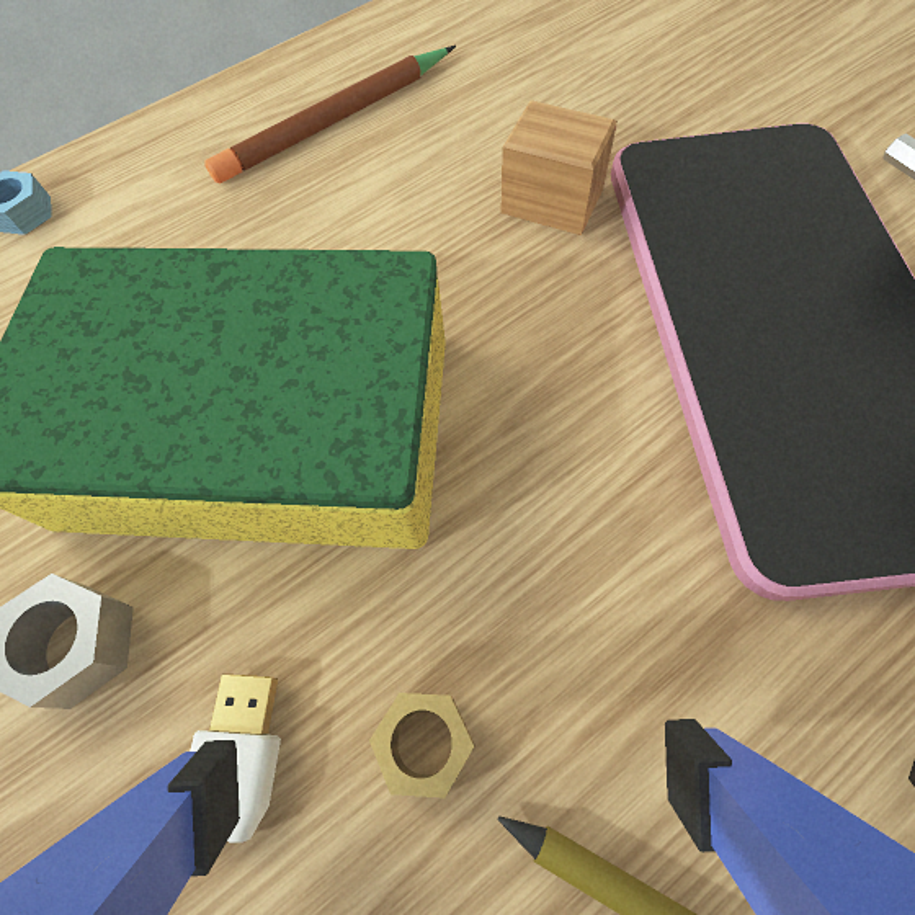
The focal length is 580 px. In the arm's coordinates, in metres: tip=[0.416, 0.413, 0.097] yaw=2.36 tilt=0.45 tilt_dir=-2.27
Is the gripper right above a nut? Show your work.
Nut: at (391, 749)
Where the gripper would land: (456, 765)
Error right in the picture ≈ -0.013 m
Error up in the picture ≈ 0.004 m
Picture right, in the arm's axes = (cos(yaw), sin(yaw)) = (cos(2.36), sin(2.36)) = (-0.710, 0.704)
Picture up, in the arm's axes = (-sin(yaw), cos(yaw)) = (-0.704, -0.710)
Move = error right * picture right + error up * picture up = -0.013 * (-0.710, 0.704) + 0.004 * (-0.704, -0.710) = (0.006, -0.012) m
New position = tip + move = (0.416, 0.413) + (0.006, -0.012) = (0.422, 0.401) m
Distance to move = sqrt(0.006^2 + (-0.012)^2) = 0.013 m
Lined up (within 0.02 m)? 0.013 < 0.02, so yes
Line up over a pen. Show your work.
Pen: at (321, 115)
Where the gripper would land: (456, 765)
Error right in the picture ≈ -0.042 m
Error up in the picture ≈ 0.216 m
Picture right, in the arm's axes = (cos(yaw), sin(yaw)) = (cos(2.36), sin(2.36)) = (-0.710, 0.704)
Picture up, in the arm's axes = (-sin(yaw), cos(yaw)) = (-0.704, -0.710)
Move = error right * picture right + error up * picture up = -0.042 * (-0.710, 0.704) + 0.216 * (-0.704, -0.710) = (-0.122, -0.183) m
New position = tip + move = (0.416, 0.413) + (-0.122, -0.183) = (0.294, 0.230) m
Distance to move = sqrt((-0.122)^2 + (-0.183)^2) = 0.220 m
Lined up before the move (within 0.02 m)? 0.220 >= 0.02, so no
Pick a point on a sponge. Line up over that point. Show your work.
Sponge: at (224, 394)
Where the gripper would land: (456, 765)
Error right in the picture ≈ -0.048 m
Error up in the picture ≈ 0.077 m
Picture right, in the arm's axes = (cos(yaw), sin(yaw)) = (cos(2.36), sin(2.36)) = (-0.710, 0.704)
Picture up, in the arm's axes = (-sin(yaw), cos(yaw)) = (-0.704, -0.710)
Move = error right * picture right + error up * picture up = -0.048 * (-0.710, 0.704) + 0.077 * (-0.704, -0.710) = (-0.020, -0.088) m
New position = tip + move = (0.416, 0.413) + (-0.020, -0.088) = (0.396, 0.325) m
Distance to move = sqrt((-0.020)^2 + (-0.088)^2) = 0.090 m
Lined up before the move (within 0.02 m)? 0.090 >= 0.02, so no
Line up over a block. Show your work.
Block: at (556, 165)
Where the gripper would land: (456, 765)
Error right in the picture ≈ 0.037 m
Error up in the picture ≈ 0.158 m
Picture right, in the arm's axes = (cos(yaw), sin(yaw)) = (cos(2.36), sin(2.36)) = (-0.710, 0.704)
Picture up, in the arm's axes = (-sin(yaw), cos(yaw)) = (-0.704, -0.710)
Move = error right * picture right + error up * picture up = 0.037 * (-0.710, 0.704) + 0.158 * (-0.704, -0.710) = (-0.138, -0.086) m
New position = tip + move = (0.416, 0.413) + (-0.138, -0.086) = (0.278, 0.327) m
Distance to move = sqrt((-0.138)^2 + (-0.086)^2) = 0.163 m
Lined up before the move (within 0.02 m)? 0.163 >= 0.02, so no
